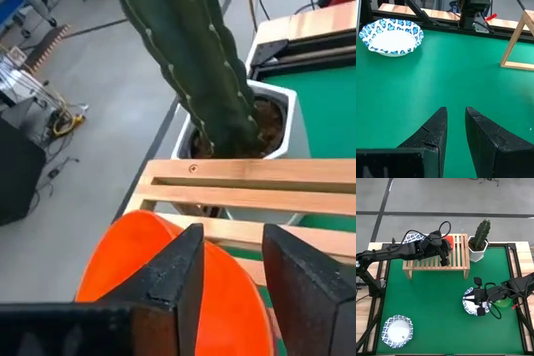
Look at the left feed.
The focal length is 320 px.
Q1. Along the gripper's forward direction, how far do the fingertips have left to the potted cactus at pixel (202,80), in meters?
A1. About 0.176 metres

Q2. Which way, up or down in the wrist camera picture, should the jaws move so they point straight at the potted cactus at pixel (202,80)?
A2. Up

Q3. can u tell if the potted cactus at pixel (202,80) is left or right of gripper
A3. Left

